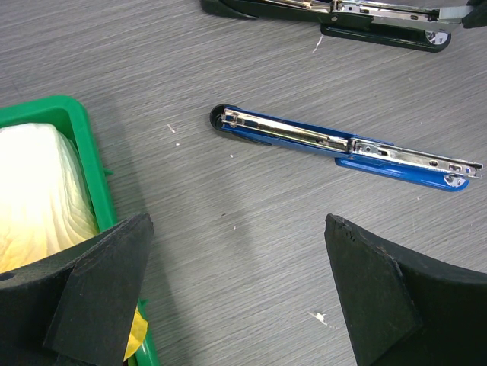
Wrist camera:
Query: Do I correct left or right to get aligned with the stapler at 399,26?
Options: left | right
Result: right
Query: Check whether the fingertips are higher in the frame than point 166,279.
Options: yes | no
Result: yes
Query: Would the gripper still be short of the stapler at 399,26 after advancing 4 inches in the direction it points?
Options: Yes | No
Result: Yes
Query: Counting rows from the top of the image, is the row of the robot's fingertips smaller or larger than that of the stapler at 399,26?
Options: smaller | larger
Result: larger
